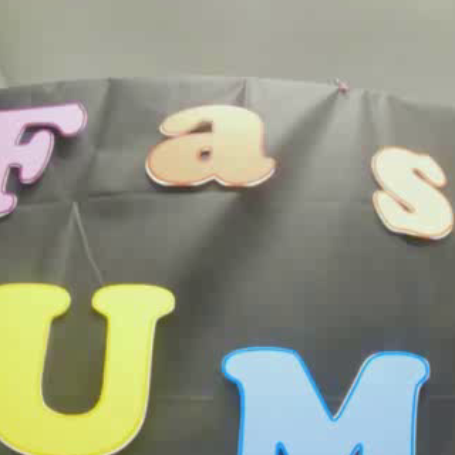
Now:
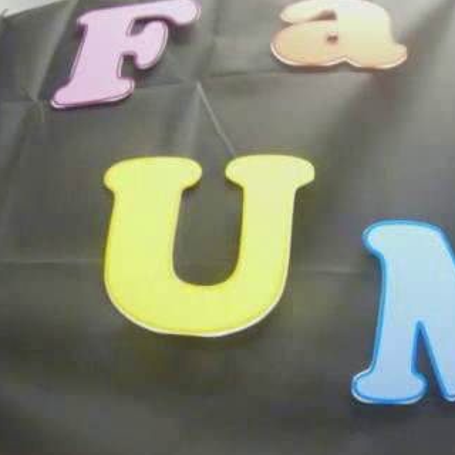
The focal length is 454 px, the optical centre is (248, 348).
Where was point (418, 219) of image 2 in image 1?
[277, 344]
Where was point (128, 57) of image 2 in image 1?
[14, 169]
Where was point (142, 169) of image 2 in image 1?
[16, 296]
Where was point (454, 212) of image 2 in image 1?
[314, 331]
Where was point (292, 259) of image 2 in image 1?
[152, 389]
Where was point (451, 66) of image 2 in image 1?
[319, 176]
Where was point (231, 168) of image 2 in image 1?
[97, 297]
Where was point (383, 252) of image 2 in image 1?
[241, 379]
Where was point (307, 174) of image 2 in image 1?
[168, 304]
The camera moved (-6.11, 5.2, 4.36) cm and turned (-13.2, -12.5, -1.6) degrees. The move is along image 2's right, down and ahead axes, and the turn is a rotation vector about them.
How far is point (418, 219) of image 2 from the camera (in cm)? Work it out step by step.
Match in image 1: (277, 344)
Lens distortion: too large to triangulate
Estimated depth ≈ 66.9 cm
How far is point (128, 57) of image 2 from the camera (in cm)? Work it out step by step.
Match in image 1: (14, 169)
Lens distortion: too large to triangulate
Estimated depth ≈ 73.0 cm
